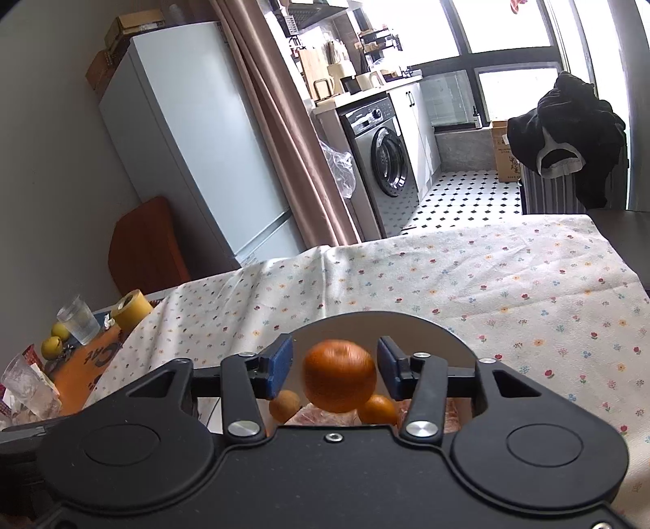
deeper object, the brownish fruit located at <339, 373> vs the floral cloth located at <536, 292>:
the floral cloth
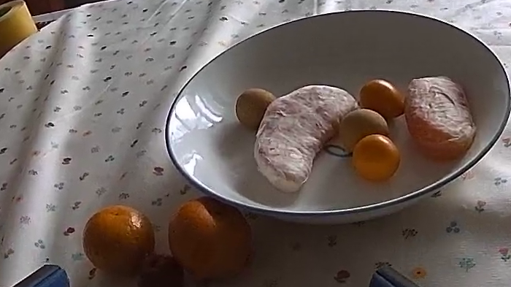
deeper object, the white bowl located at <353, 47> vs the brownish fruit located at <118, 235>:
the white bowl
